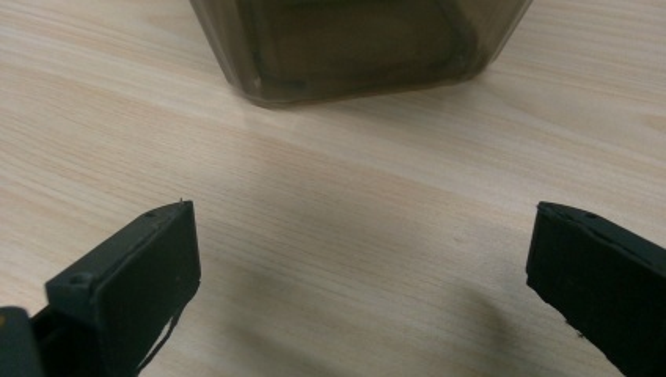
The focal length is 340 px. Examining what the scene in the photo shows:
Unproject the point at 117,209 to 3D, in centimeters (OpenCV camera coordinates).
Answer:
(-7.9, 0.8, 12.5)

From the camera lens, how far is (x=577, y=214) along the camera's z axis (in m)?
0.075

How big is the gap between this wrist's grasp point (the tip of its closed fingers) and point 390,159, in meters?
0.032

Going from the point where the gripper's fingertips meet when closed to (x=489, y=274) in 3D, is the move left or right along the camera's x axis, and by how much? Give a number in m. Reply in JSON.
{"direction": "right", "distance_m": 0.043}

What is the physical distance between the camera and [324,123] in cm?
14.5

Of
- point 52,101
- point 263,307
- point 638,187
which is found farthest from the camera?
point 52,101

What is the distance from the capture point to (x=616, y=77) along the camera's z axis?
0.159 meters

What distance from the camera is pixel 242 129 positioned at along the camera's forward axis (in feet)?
0.472

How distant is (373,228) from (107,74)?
14.6 cm

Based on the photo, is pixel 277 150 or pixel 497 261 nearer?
pixel 497 261

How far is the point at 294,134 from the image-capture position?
0.466 ft

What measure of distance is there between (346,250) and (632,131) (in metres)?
0.132

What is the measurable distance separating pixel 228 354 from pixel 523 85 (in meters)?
0.163

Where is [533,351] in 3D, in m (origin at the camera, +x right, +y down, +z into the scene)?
(0.059, 0.048, 0.100)

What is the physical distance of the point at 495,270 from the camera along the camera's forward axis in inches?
4.41

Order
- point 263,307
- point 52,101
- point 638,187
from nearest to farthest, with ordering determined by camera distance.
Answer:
point 263,307
point 638,187
point 52,101

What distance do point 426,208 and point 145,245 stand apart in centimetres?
9.2

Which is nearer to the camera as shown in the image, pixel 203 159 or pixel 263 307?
pixel 263 307

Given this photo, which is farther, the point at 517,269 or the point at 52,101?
the point at 52,101

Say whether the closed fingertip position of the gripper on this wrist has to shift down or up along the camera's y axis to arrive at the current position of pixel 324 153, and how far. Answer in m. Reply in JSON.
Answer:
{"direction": "up", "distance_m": 0.021}

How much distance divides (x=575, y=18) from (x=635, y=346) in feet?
0.608

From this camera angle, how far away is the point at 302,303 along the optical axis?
0.351ft

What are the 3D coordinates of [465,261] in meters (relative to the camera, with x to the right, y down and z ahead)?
(0.045, 0.025, 0.114)

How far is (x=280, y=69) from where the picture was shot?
0.128 meters

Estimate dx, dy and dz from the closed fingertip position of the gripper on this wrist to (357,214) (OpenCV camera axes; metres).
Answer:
(0.000, 0.003, 0.011)

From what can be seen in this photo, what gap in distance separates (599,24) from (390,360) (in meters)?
0.201

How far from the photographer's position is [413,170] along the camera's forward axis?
133 millimetres
